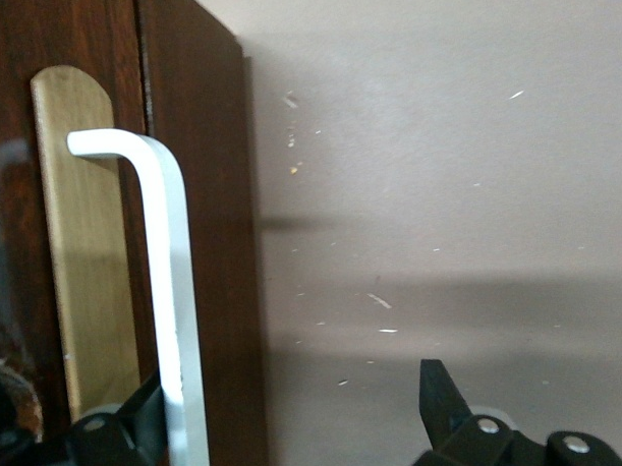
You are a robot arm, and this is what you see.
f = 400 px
[INFO] depth of the spot at pixel (288, 90): 0.26 metres.
[INFO] the spot at pixel (287, 272) depth (from camera): 0.27 metres.
[INFO] the spot at pixel (598, 181) depth value: 0.22 metres.
[INFO] the spot at pixel (264, 28) camera depth: 0.26 metres.
[INFO] measured depth of the spot at pixel (249, 166): 0.26 metres.
[INFO] the spot at pixel (292, 243) distance from viewpoint: 0.27 metres.
